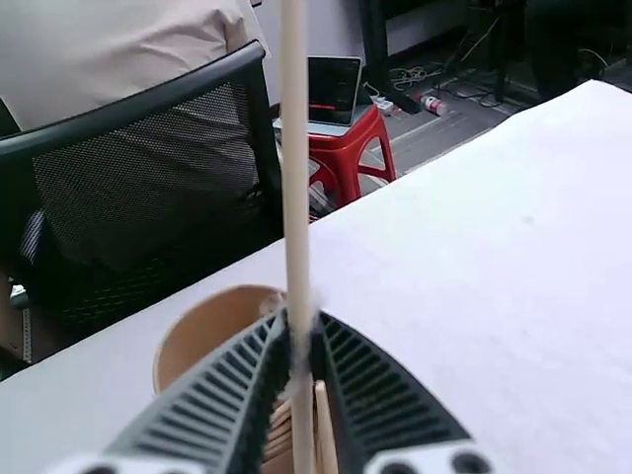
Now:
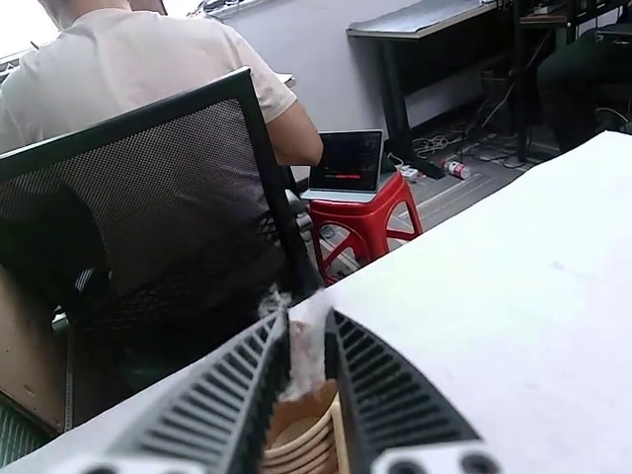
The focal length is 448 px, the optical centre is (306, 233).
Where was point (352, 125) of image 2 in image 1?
[328, 49]
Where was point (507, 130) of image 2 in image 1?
[486, 66]
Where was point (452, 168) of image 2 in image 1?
[429, 103]
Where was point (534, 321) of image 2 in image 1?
[502, 278]
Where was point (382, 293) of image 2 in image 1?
[352, 243]
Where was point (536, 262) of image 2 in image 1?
[509, 217]
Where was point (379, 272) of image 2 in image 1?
[350, 219]
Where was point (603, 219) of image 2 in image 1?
[580, 175]
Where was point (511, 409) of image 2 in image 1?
[471, 366]
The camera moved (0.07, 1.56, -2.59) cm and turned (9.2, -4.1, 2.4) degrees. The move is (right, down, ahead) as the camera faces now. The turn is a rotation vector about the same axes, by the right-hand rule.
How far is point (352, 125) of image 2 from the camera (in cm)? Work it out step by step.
Match in image 1: (328, 49)
Lens distortion: small
Corrected for the turn = (328, 49) rotated by (-9.2, 4.1, -2.4) degrees = (352, 126)
Shift in y = 126 − 125 = 1 px, too small to triangulate
Estimated depth ≈ 227.0 cm
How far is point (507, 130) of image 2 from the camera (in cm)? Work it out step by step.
Match in image 1: (486, 66)
Lens distortion: small
Corrected for the turn = (486, 66) rotated by (-9.2, 4.1, -2.4) degrees = (509, 132)
Shift in x = 509 − 507 = 2 px, too small to triangulate
Estimated depth ≈ 219.1 cm
